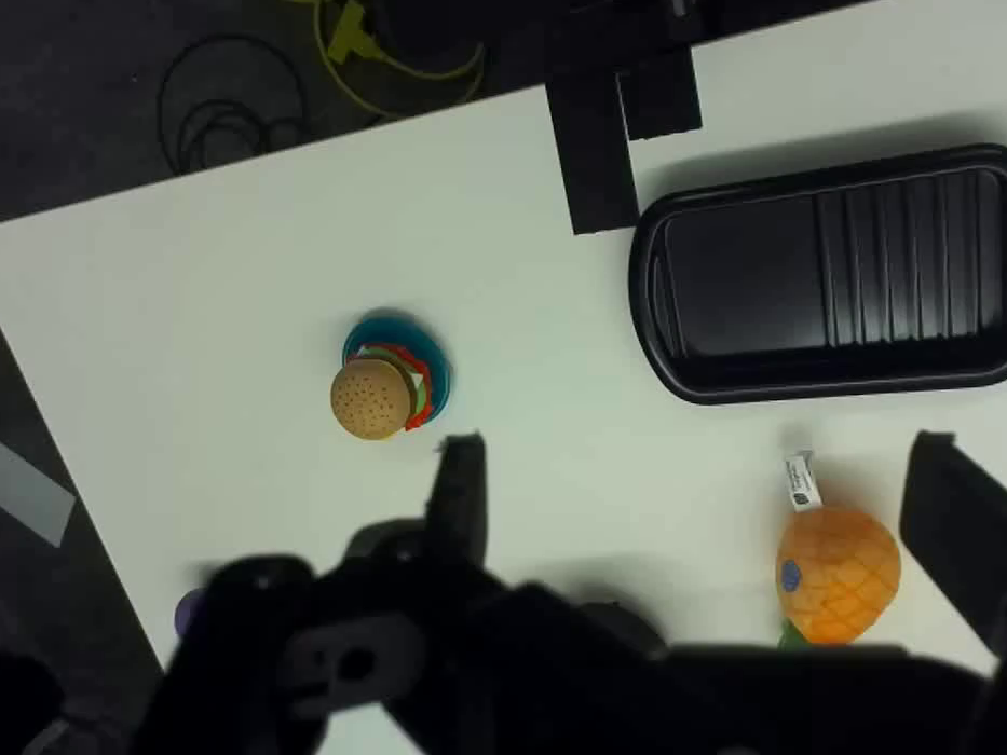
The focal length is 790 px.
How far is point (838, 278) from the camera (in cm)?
52.4
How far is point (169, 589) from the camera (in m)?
0.90
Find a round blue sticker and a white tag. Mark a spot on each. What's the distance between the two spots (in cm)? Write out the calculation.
Round blue sticker: at (791, 575), depth ≈ 56.4 cm
White tag: at (806, 499), depth ≈ 56.7 cm
Offset in the image plane ≈ 5.5 cm
Depth offset = 56.7 - 56.4 = 0.3 cm
Distance = √(offset in the image plane² + depth offset²) = √(5.5² + 0.3²) = 5.5 cm
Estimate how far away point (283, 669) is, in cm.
9.4
